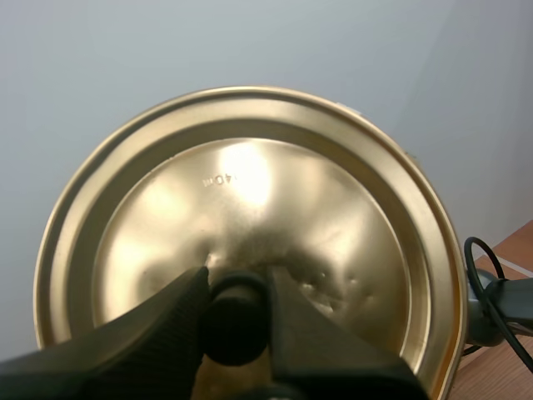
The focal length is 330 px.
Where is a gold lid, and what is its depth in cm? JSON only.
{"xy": [250, 226], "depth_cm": 13.6}
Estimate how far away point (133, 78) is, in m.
0.373
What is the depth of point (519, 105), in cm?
57.7
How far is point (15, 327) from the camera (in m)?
0.416
